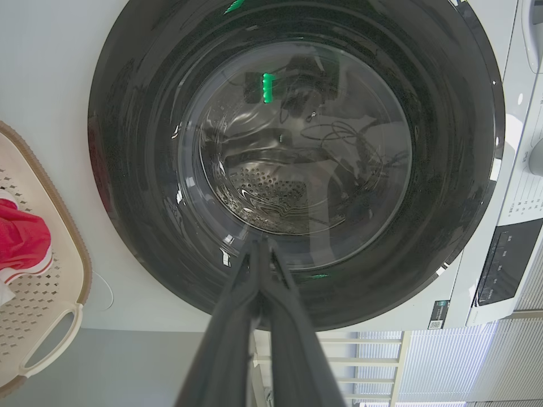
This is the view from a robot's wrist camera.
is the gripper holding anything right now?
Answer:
no, it doesn't look like it's holding anything.
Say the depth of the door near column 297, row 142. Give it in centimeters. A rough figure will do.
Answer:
34cm.
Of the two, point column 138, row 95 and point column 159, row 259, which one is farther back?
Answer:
Point column 159, row 259.
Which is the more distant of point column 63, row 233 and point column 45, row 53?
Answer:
Point column 63, row 233.
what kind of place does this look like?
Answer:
a laundry area
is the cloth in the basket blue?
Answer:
no, it's red
